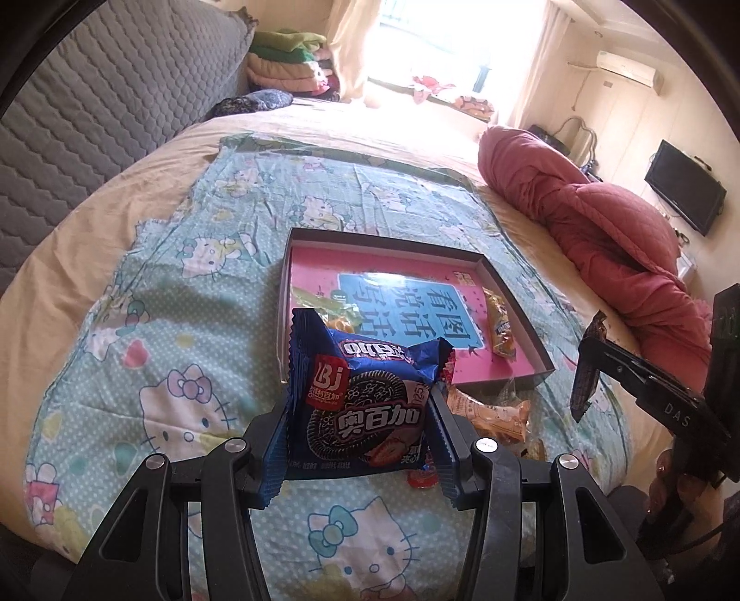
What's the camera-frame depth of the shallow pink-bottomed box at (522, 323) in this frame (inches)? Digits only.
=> 14
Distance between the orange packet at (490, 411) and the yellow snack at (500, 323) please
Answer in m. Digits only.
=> 0.15
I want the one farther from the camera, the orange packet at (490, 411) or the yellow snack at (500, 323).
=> yellow snack
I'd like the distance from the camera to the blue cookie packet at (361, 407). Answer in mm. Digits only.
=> 99
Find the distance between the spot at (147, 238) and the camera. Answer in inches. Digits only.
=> 11
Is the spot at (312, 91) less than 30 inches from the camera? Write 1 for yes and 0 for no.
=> 0
